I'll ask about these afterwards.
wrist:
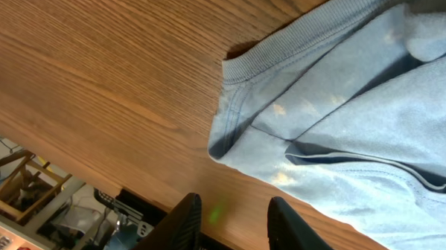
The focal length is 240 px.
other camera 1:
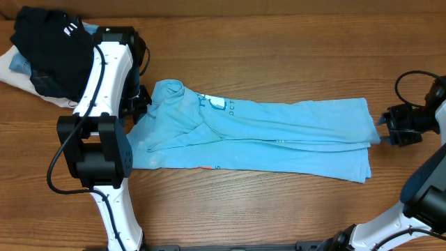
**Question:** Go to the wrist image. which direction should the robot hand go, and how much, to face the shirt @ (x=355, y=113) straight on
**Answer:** Right 0.083 metres, up 0.003 metres

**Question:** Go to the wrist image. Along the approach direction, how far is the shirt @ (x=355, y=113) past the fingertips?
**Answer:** Around 0.082 metres

